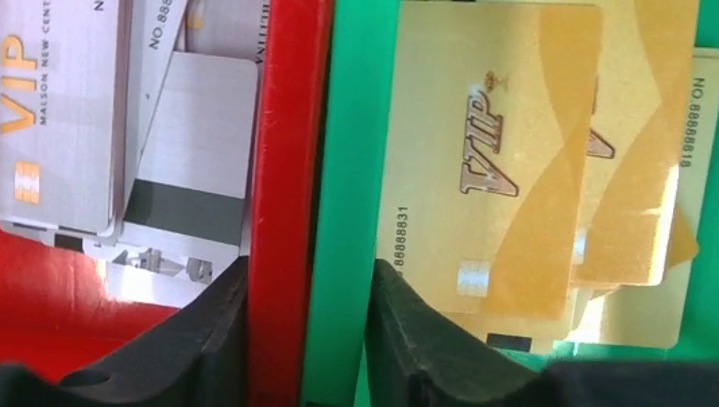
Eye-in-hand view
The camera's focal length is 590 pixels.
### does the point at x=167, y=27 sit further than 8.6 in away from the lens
No

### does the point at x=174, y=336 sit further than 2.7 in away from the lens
Yes

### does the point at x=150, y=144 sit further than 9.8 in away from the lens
No

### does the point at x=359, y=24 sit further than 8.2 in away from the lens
No

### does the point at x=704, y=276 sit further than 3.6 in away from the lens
Yes

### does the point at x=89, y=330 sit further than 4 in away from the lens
Yes

